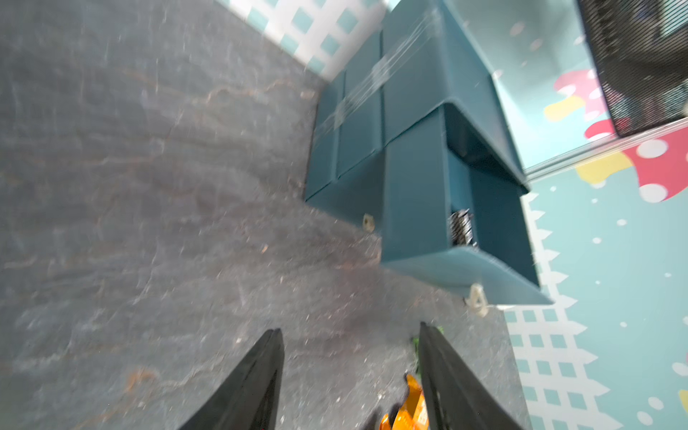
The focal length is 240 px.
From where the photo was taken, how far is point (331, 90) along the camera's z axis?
1.297 feet

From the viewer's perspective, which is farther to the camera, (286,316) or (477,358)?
(477,358)

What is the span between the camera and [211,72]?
0.311 m

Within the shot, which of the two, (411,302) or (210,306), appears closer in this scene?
(210,306)

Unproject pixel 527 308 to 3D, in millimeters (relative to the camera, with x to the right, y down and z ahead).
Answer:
(534, 277, 711)

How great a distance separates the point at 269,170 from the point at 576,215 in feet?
2.761

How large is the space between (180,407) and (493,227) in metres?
0.362

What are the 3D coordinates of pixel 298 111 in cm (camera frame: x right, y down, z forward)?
(-8.0, -14.9, 39.4)

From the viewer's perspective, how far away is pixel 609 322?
580mm

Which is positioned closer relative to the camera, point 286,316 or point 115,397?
point 115,397

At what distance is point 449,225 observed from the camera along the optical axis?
0.494 feet

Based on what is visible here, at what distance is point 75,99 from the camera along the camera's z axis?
0.213 metres

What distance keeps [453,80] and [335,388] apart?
13.00 inches

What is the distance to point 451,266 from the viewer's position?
0.542 feet

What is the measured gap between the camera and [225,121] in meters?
0.302

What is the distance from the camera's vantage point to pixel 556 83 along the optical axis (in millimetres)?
528

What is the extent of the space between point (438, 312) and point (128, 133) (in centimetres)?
52.8
